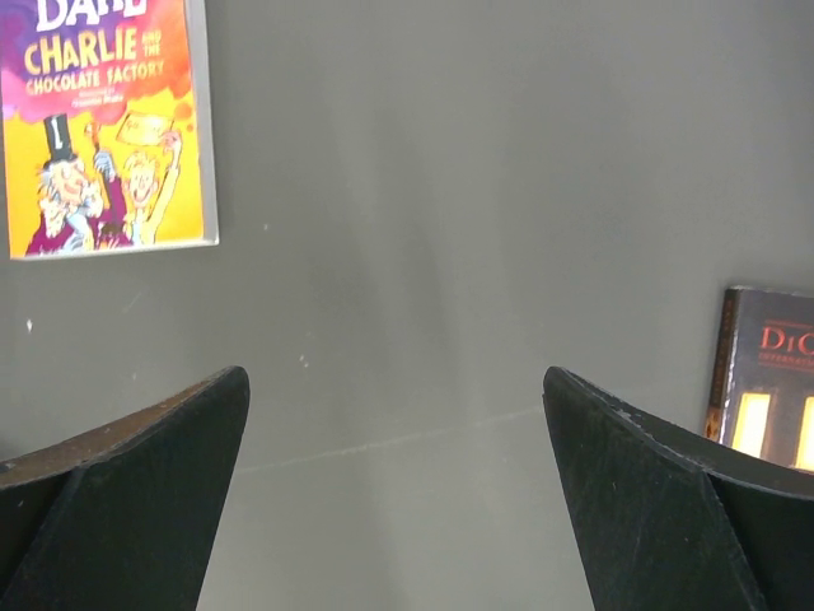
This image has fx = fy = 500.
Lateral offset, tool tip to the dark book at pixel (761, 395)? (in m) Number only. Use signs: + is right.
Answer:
+0.200
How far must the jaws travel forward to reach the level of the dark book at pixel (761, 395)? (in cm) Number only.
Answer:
5.8
